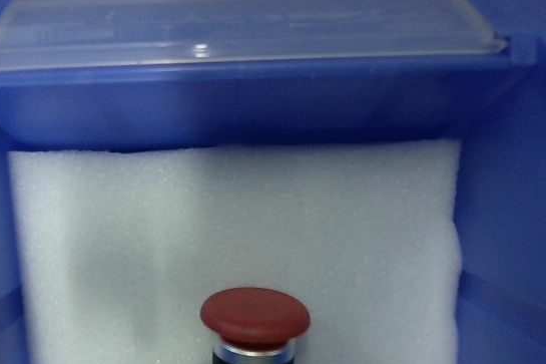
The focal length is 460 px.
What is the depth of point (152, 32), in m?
0.141
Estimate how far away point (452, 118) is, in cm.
16.4
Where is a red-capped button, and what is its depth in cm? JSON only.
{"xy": [248, 316], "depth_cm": 15.7}
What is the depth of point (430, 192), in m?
0.177
